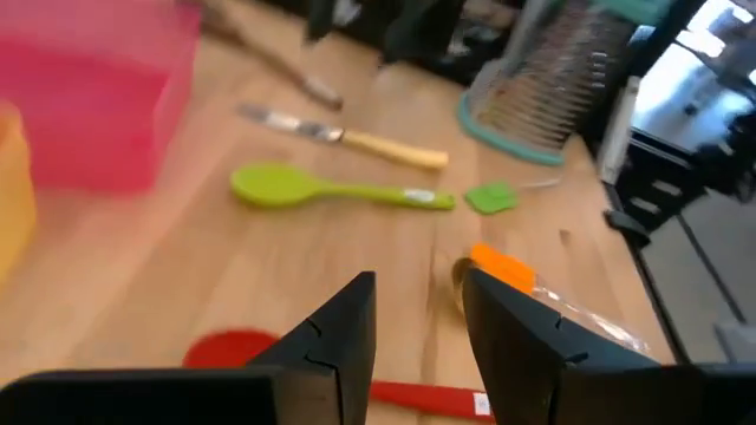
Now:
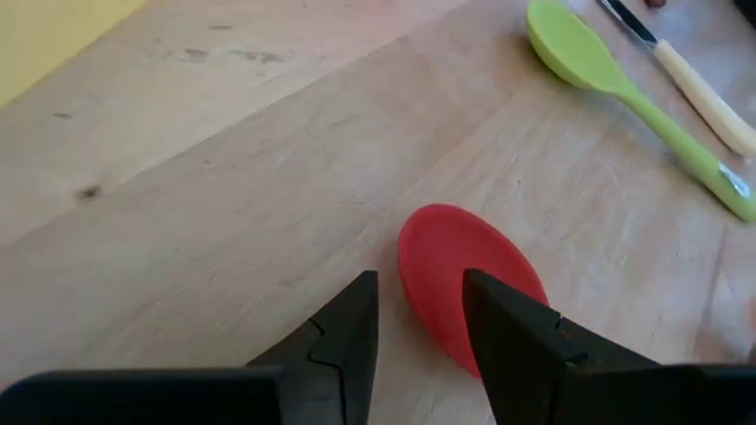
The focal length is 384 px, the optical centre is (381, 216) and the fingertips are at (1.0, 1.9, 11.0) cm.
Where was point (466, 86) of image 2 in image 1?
[211, 246]
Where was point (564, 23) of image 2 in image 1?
[260, 174]
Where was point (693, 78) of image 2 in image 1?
[376, 144]
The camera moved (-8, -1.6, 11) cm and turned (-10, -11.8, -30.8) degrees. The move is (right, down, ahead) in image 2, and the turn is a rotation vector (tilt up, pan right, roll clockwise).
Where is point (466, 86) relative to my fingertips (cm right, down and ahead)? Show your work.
Match in image 1: (211, 246)
Lens distortion: small
Without the rotation = (211, 246) rotated by (10, 11.8, 30.8) degrees = (319, 115)
Parallax in x = 319 − 466 = -147 px
Pixels from centre = 319 − 381 = -62 px
Depth = (focal length × move right − pixels from centre × move ahead) ÷ parallax = (384 × (-8) − (-62) × 11) ÷ (-147) = (-3072 − (-682)) ÷ (-147) = -2390 ÷ (-147) = 16.3 cm
Right of the camera = (x − centre x) × depth ÷ focal length = (466 − 381) × 16.3 ÷ 384 = 3.6 cm
Down from the camera = (y − centre y) × depth ÷ focal length = (86 − 216) × 16.3 ÷ 384 = -5.5 cm
From the fingertips = (right, down, depth) − fingertips = (3.6, -5.5, 16.3) − (1.0, 1.9, 11.0) = (2.6, -7.4, 5.3) cm
Between the fingers? no
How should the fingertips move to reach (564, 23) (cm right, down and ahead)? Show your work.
Match in image 1: (260, 174)
Lens distortion: small
Without the rotation = (260, 174) rotated by (10, 11.8, 30.8) degrees = (392, 73)
Parallax in x = 392 − 564 = -172 px
Pixels from centre = 392 − 381 = 11 px
Depth = (focal length × move right − pixels from centre × move ahead) ÷ parallax = (384 × (-8) − 11 × 11) ÷ (-172) = (-3072 − 121) ÷ (-172) = -3193 ÷ (-172) = 18.6 cm
Right of the camera = (x − centre x) × depth ÷ focal length = (564 − 381) × 18.6 ÷ 384 = 8.9 cm
Down from the camera = (y − centre y) × depth ÷ focal length = (23 − 216) × 18.6 ÷ 384 = -9.3 cm
From the fingertips = (right, down, depth) − fingertips = (8.9, -9.3, 18.6) − (1.0, 1.9, 11.0) = (7.9, -11.2, 7.6) cm
Between the fingers? no
